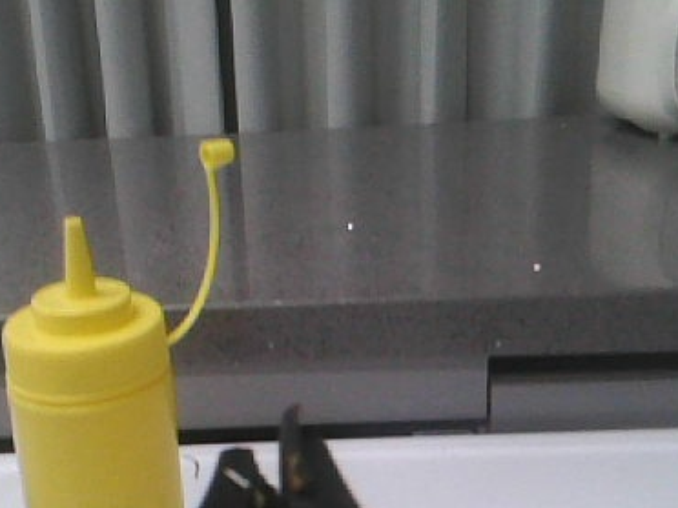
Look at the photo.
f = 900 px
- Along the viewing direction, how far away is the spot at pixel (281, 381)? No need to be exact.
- 57 centimeters.
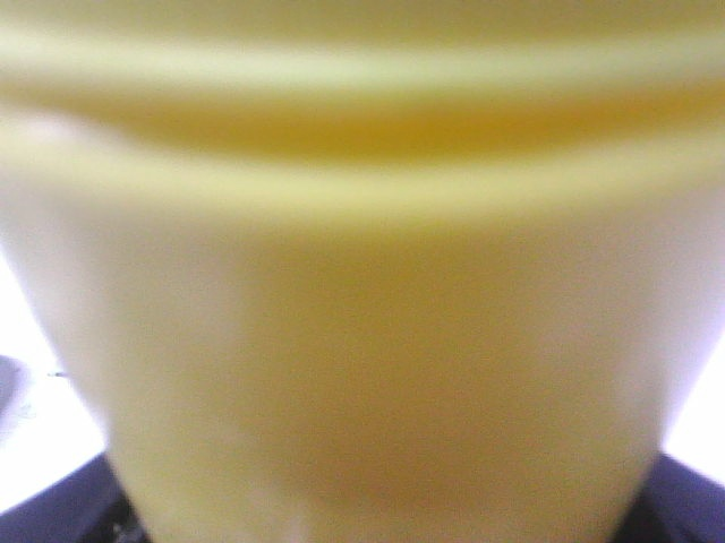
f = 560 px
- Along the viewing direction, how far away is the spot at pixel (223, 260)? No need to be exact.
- 20 centimeters.
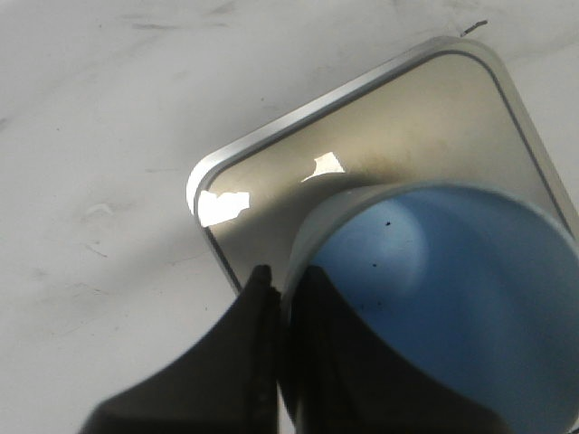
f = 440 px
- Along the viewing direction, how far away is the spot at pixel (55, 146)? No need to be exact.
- 22 centimeters.
